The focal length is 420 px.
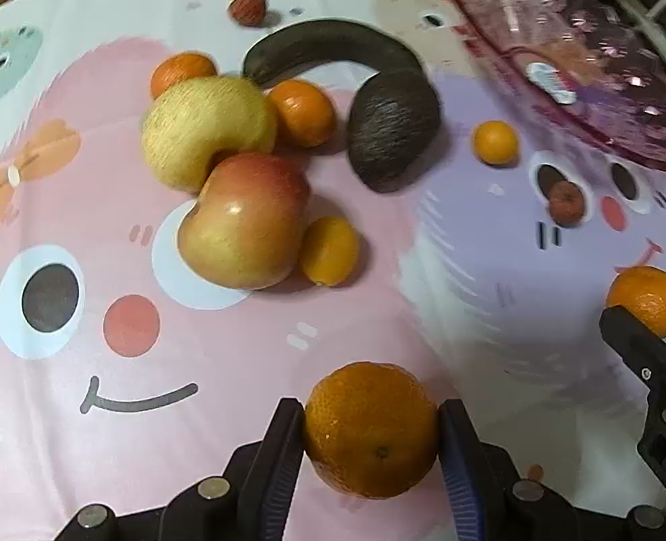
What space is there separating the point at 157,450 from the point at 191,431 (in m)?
0.022

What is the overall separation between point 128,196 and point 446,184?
0.202 m

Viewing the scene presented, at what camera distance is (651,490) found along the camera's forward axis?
21.8cm

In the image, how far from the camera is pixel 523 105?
31.2 cm

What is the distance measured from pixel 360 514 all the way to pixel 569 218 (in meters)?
0.236

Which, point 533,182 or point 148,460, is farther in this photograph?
point 533,182

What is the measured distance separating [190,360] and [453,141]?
225 mm

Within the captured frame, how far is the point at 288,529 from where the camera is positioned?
18.2 centimetres

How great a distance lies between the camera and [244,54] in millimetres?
278

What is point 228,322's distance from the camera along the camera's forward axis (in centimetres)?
21.3

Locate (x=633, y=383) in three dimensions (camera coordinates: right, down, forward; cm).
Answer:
(22.4, 8.1, 24.3)

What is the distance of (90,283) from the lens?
0.207 meters

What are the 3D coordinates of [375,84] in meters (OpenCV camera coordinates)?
(0.023, -0.110, 0.227)

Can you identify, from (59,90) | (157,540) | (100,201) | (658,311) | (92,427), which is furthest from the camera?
(59,90)

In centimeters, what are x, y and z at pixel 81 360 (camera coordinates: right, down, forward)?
(-13.8, 4.5, 19.2)

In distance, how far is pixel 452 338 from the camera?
231 millimetres

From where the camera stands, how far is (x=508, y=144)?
25.8 cm

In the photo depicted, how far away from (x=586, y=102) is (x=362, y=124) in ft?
0.906

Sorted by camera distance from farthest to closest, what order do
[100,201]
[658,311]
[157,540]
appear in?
[100,201]
[658,311]
[157,540]

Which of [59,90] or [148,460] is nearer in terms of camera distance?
[148,460]

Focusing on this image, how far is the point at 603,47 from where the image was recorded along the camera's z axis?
0.336m

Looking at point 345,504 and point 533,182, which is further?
point 533,182

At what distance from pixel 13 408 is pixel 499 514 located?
243mm
